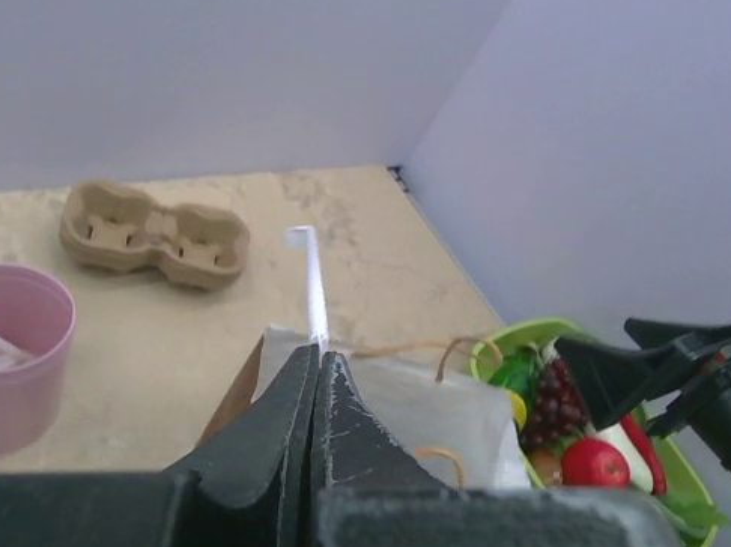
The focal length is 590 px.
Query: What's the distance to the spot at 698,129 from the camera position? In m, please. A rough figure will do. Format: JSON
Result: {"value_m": 0.76}
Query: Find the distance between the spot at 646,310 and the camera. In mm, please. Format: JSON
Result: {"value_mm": 852}
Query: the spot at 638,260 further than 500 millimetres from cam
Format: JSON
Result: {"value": true}
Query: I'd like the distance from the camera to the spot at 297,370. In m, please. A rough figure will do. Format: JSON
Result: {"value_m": 0.12}
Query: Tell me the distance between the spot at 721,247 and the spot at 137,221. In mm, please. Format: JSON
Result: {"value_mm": 746}
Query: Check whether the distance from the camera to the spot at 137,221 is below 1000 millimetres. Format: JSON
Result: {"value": true}
